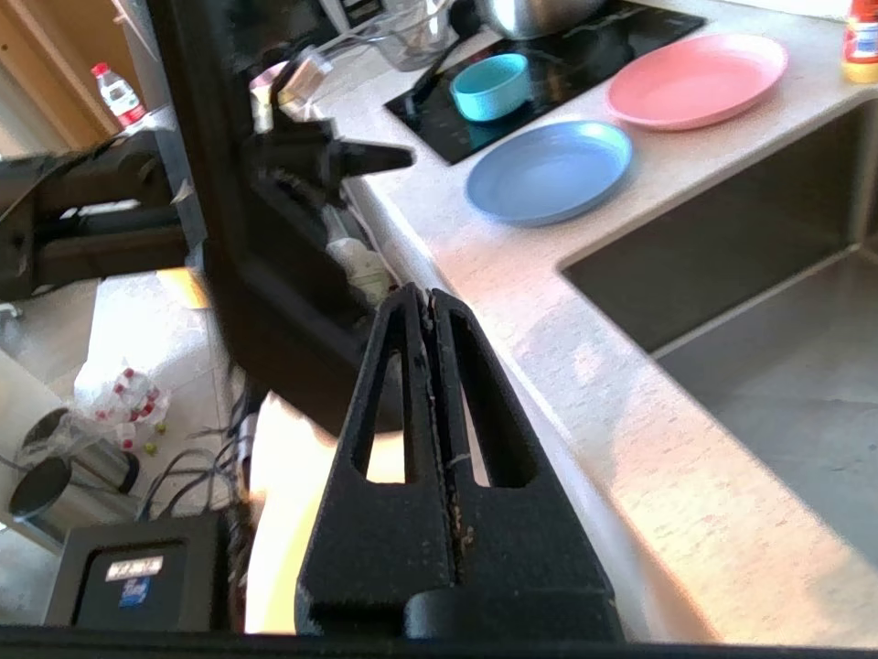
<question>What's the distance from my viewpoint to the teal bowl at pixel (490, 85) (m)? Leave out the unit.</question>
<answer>0.918</answer>
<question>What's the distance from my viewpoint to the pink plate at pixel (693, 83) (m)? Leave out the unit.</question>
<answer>0.767</answer>
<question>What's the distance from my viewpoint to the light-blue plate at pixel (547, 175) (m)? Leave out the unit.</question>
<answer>0.755</answer>
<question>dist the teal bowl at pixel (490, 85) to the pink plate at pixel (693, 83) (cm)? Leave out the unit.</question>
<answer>28.6</answer>
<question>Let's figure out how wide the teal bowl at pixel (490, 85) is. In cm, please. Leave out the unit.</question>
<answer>11.1</answer>
